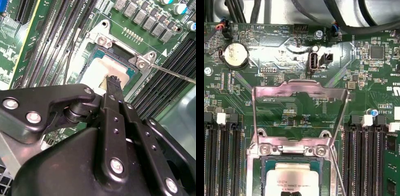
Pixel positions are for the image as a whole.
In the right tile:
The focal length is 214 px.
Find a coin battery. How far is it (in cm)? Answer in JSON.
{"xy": [236, 55], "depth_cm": 17.9}
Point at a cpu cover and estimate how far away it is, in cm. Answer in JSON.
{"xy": [296, 85], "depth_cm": 12.5}
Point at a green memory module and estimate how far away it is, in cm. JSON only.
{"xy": [394, 183], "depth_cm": 16.0}
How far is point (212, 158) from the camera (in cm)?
17.8
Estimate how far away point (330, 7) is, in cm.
14.6
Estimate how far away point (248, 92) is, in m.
0.18
